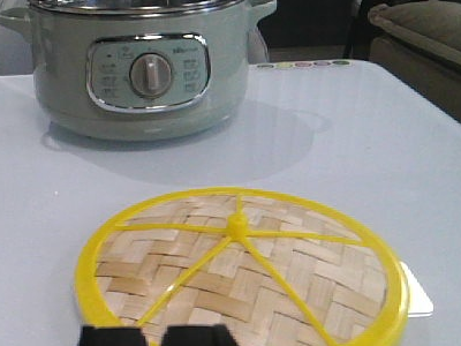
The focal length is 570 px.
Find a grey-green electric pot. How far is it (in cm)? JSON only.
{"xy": [137, 40], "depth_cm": 52.9}
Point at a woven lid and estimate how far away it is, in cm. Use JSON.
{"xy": [307, 291], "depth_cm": 34.1}
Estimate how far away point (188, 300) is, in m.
0.339
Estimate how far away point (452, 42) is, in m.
1.302
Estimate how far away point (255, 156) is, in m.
0.583
